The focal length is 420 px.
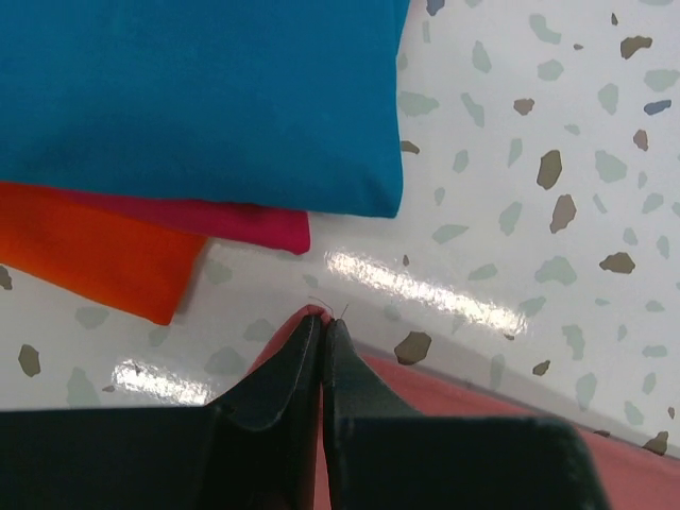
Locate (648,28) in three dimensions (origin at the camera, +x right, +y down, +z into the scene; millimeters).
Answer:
(156, -119, 213)

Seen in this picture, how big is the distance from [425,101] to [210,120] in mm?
119

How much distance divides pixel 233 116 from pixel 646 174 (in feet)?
0.692

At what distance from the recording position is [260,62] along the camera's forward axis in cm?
11.4

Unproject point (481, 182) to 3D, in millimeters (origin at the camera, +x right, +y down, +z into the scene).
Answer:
(66, -37, 201)

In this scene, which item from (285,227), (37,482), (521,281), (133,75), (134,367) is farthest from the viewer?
(521,281)

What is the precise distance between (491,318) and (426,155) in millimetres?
85

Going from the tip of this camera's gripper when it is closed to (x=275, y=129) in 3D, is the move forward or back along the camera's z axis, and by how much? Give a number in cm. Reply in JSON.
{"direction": "back", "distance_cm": 3.2}

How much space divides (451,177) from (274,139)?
0.108 m

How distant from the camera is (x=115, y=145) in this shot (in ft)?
0.366

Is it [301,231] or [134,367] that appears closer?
[301,231]

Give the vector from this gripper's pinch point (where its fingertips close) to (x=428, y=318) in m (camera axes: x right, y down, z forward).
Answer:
(0.047, 0.004, 0.049)

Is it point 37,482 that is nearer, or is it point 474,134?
point 37,482

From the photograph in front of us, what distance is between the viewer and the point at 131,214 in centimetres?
14.8

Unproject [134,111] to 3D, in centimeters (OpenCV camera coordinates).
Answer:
(-5.7, -4.0, 11.1)

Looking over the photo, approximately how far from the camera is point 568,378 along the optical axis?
206 millimetres

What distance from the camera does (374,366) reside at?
19.2cm

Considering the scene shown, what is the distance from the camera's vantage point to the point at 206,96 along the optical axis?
0.112 m

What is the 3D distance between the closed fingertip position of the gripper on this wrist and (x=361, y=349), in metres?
0.051

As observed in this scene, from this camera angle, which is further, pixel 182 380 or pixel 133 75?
pixel 182 380

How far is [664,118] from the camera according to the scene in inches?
8.40

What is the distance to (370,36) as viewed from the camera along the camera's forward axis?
125mm

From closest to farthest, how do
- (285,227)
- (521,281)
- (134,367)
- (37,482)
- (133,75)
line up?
(37,482)
(133,75)
(285,227)
(134,367)
(521,281)

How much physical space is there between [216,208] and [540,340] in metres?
0.165

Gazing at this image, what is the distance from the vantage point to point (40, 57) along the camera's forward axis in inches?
4.26

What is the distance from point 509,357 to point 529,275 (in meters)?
0.041

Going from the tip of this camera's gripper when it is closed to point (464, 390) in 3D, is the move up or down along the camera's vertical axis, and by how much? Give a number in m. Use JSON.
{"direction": "down", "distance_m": 0.038}
